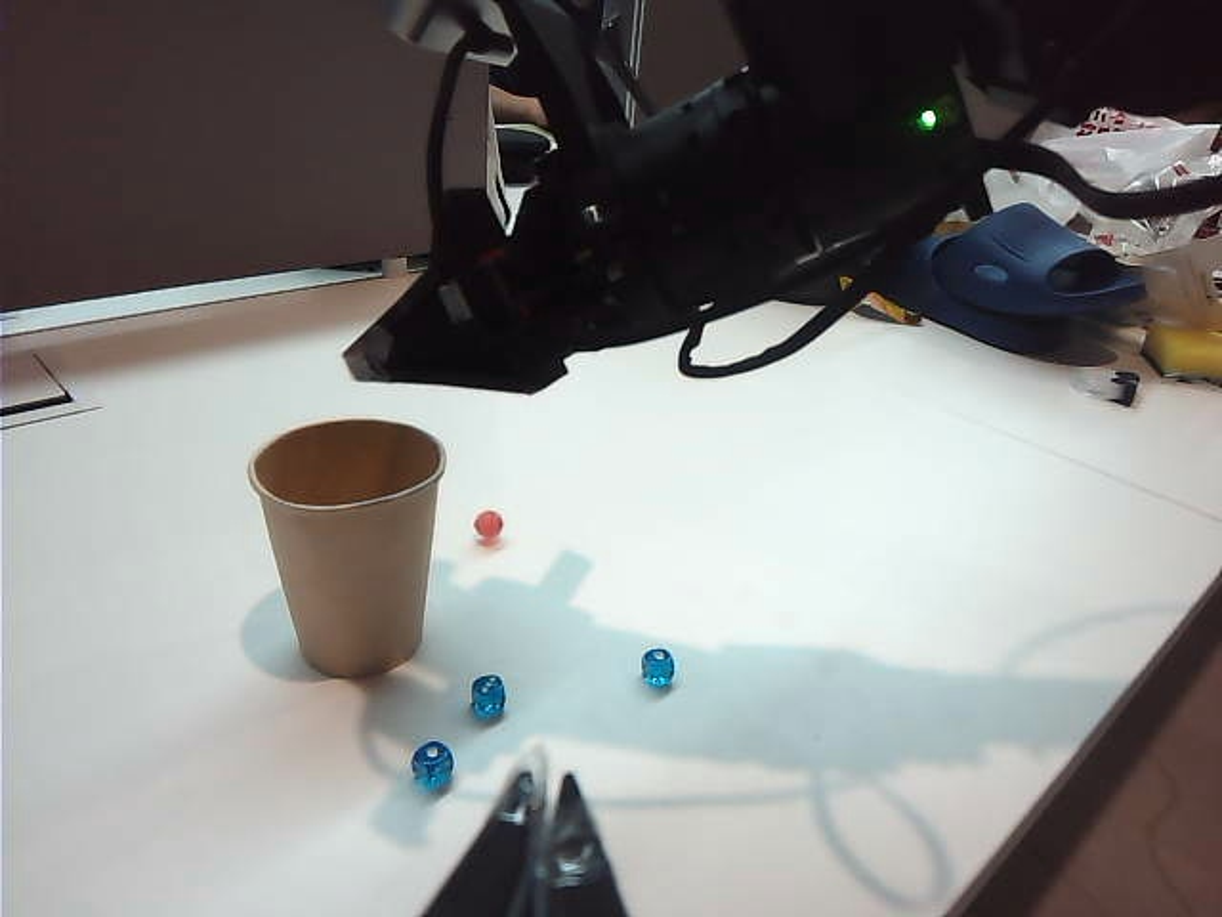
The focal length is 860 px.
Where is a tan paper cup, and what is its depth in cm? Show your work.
Pixel: (346, 488)
Opposite edges: (346, 421), (346, 675)
Size in pixels = 675 - 421 = 254 px
Real size ~ 10.9 cm
Distance = focal length * real size / size in pixels = 860 * 10.9 / 254 = 36.9 cm
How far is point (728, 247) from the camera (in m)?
0.24
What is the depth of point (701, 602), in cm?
44.4
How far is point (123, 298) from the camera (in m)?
0.73
